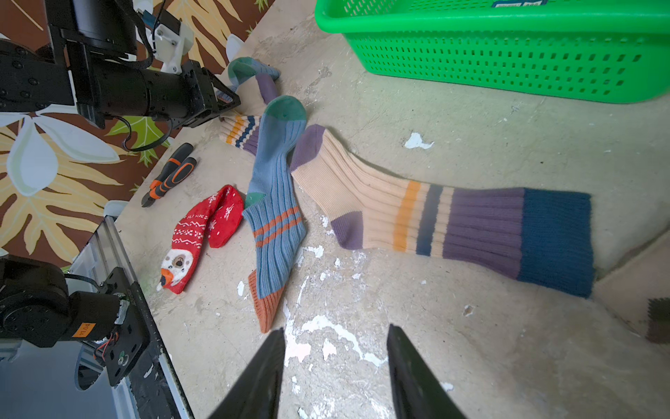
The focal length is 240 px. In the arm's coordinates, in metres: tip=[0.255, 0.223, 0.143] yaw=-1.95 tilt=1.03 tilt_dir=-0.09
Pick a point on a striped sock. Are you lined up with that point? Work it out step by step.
Striped sock: at (273, 215)
Going straight down, the gripper lands at: (401, 346)
Gap right in the image ≈ -0.143 m
Gap up in the image ≈ 0.138 m
Image right, in the arm's axes = (cos(yaw), sin(yaw)) = (cos(-1.95), sin(-1.95)) = (-0.370, -0.929)
Image up, in the arm's axes = (-sin(yaw), cos(yaw)) = (0.929, -0.370)
Move = gap right × image right + gap up × image up = -0.143 × (-0.370, -0.929) + 0.138 × (0.929, -0.370) = (0.181, 0.082) m
Goal = tip + move = (0.255, 0.223) + (0.181, 0.082) = (0.436, 0.305) m
Length of the move = √(0.181² + 0.082²) = 0.199 m
Lined up (within 0.02 m)? 0.199 ≥ 0.02, so no
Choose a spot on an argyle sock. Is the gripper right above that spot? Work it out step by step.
Argyle sock: at (520, 230)
Going straight down, the gripper lands at: (401, 346)
Gap right in the image ≈ 0.105 m
Gap up in the image ≈ 0.076 m
Image right, in the arm's axes = (cos(yaw), sin(yaw)) = (cos(-1.95), sin(-1.95)) = (-0.370, -0.929)
Image up, in the arm's axes = (-sin(yaw), cos(yaw)) = (0.929, -0.370)
Move = gap right × image right + gap up × image up = 0.105 × (-0.370, -0.929) + 0.076 × (0.929, -0.370) = (0.032, -0.126) m
Goal = tip + move = (0.255, 0.223) + (0.032, -0.126) = (0.287, 0.097) m
Length of the move = √(0.032² + (-0.126)²) = 0.130 m
Lined up (within 0.02 m)? 0.130 ≥ 0.02, so no
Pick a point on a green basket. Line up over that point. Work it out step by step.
Green basket: at (589, 50)
Going straight down, the gripper lands at: (401, 346)
Gap right in the image ≈ 0.166 m
Gap up in the image ≈ 0.170 m
Image right, in the arm's axes = (cos(yaw), sin(yaw)) = (cos(-1.95), sin(-1.95)) = (-0.370, -0.929)
Image up, in the arm's axes = (-sin(yaw), cos(yaw)) = (0.929, -0.370)
Move = gap right × image right + gap up × image up = 0.166 × (-0.370, -0.929) + 0.170 × (0.929, -0.370) = (0.097, -0.217) m
Goal = tip + move = (0.255, 0.223) + (0.097, -0.217) = (0.352, 0.006) m
Length of the move = √(0.097² + (-0.217)²) = 0.238 m
Lined up already (within 0.02 m)? 0.238 ≥ 0.02, so no
